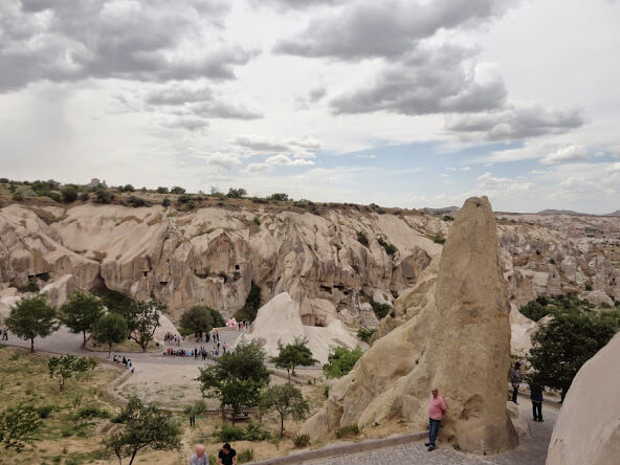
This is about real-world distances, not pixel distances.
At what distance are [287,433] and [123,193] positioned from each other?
62712mm

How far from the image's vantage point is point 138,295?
52014 millimetres

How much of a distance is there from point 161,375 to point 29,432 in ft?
37.6

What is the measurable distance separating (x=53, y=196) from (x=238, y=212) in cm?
2638

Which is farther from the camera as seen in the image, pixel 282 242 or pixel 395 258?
pixel 395 258

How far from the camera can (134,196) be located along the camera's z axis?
6633cm

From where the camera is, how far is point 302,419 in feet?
62.4

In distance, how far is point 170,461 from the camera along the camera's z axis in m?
14.7

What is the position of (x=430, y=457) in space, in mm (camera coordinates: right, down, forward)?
(2379, 4419, 8620)

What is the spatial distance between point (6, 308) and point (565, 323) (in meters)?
39.6

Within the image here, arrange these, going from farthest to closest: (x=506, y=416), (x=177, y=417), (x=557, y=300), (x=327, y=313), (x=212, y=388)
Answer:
(x=557, y=300) > (x=327, y=313) > (x=212, y=388) > (x=177, y=417) > (x=506, y=416)

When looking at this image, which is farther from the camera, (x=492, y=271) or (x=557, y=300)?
(x=557, y=300)

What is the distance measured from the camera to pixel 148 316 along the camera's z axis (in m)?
36.2

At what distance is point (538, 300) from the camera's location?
216ft

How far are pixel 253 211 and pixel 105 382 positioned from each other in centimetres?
4690

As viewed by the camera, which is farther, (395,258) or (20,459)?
(395,258)

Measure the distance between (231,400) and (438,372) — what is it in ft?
42.6

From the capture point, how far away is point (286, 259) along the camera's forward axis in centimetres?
5890

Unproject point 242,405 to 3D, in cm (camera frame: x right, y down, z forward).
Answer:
(-333, 855, 2162)

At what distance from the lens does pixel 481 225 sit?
1096 cm

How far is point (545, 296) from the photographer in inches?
2715

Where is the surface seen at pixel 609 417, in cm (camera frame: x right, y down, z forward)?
(303, 187, 444)

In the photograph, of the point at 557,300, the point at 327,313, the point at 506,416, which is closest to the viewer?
the point at 506,416
